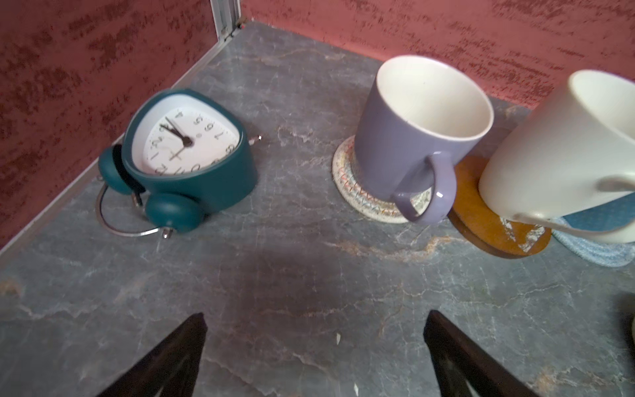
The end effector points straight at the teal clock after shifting 9.9 centimetres to the left and 3.9 centimetres up.
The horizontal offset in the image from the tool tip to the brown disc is 17.9 centimetres to the right.
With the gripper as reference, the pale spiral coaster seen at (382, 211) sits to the right.
